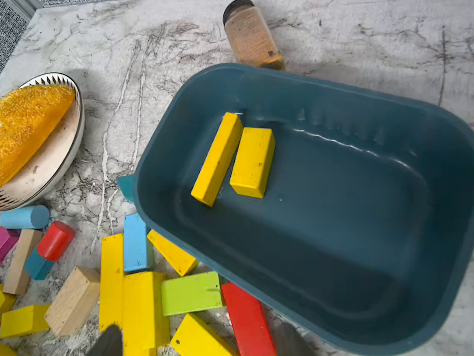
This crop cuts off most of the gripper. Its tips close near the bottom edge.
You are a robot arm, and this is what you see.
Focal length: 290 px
How far ahead along the tool axis is the dark teal tray at column 350, row 250 from the TCP?
Answer: About 13.0 cm
am I lined up on the yellow bar at column 228, row 136 to within 4 cm
Yes or no?
Answer: Yes
Does the end effector have to travel left to line up with the dark teal tray at column 350, row 250? Yes or no?
Answer: No
